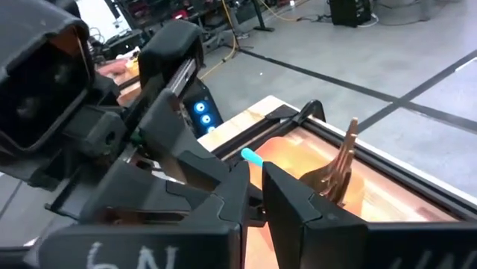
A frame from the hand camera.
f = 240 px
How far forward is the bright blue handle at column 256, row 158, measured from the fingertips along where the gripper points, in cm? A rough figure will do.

Close to 29 centimetres.

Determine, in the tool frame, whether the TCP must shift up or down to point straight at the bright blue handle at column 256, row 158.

Go down.

